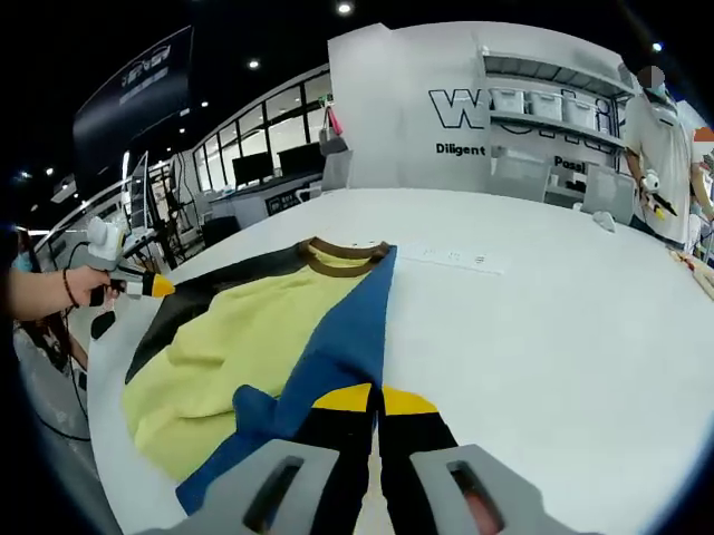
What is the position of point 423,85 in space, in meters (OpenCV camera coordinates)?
(0.555, -2.053, 1.811)

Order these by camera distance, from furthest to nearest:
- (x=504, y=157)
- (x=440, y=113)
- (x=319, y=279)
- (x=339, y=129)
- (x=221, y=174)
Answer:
(x=221, y=174)
(x=339, y=129)
(x=440, y=113)
(x=504, y=157)
(x=319, y=279)

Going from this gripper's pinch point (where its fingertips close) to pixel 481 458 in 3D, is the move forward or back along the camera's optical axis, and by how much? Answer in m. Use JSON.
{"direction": "back", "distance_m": 0.080}

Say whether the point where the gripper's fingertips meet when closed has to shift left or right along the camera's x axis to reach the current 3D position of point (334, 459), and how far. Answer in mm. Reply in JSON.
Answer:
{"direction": "left", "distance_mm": 22}

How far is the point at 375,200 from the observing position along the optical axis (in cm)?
78.1

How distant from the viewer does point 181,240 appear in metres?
3.08

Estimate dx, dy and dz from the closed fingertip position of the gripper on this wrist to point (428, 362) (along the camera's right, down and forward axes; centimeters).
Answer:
(4.1, 1.9, 7.0)

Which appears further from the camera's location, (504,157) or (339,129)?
(339,129)

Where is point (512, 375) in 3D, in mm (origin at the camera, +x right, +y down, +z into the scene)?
(124, 84, 167)

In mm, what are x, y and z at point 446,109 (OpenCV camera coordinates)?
(786, -1759, 1880)

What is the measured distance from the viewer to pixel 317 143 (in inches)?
116.82

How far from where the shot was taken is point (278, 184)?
2084 mm

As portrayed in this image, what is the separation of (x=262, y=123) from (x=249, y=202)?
9.292 ft

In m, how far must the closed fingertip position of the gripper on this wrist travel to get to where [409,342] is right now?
0.10

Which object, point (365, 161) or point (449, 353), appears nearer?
point (449, 353)

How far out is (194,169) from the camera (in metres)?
4.74

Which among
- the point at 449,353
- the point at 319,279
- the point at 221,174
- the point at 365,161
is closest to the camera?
the point at 449,353

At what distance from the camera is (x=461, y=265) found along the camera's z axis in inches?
13.23

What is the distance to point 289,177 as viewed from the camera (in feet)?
7.77

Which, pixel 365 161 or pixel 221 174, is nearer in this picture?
pixel 365 161

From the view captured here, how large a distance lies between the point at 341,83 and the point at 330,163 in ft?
3.72

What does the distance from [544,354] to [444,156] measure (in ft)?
8.20

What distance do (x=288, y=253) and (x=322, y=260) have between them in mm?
63

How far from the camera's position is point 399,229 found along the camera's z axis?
1.631ft

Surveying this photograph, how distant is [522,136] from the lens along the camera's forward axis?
1646 mm

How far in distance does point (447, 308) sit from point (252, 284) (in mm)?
265

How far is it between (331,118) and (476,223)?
240.6cm
